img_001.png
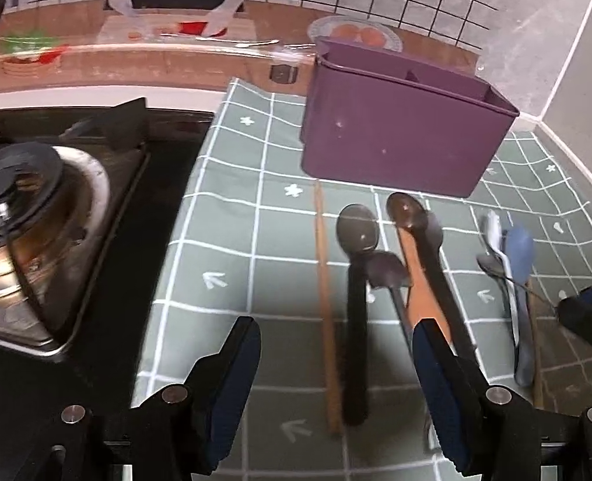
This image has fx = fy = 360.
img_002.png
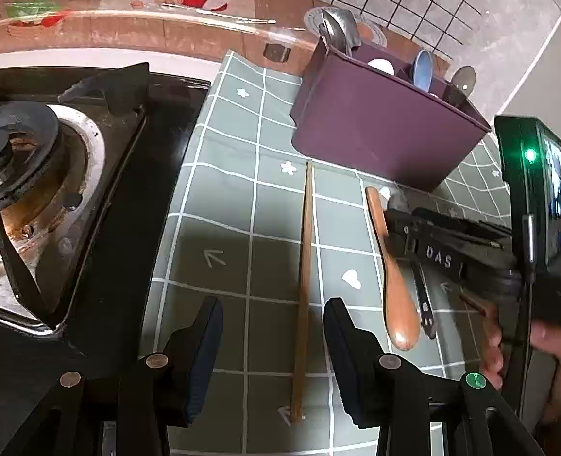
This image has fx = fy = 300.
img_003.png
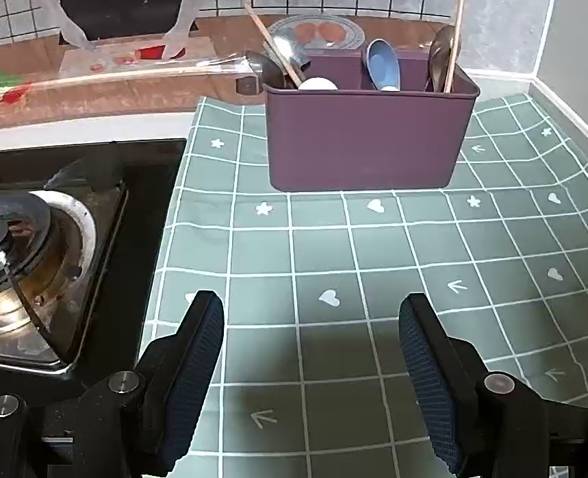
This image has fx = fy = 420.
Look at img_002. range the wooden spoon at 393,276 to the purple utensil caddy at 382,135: 13 cm
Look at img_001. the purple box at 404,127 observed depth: 28 cm
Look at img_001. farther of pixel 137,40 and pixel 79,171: pixel 137,40
